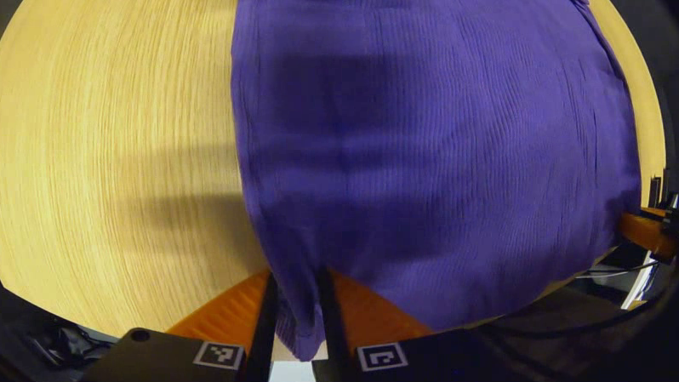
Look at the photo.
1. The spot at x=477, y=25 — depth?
about 0.125m
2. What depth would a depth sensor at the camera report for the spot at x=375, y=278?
about 0.142m
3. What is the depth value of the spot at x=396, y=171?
about 0.133m
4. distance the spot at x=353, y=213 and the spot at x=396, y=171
about 0.032m
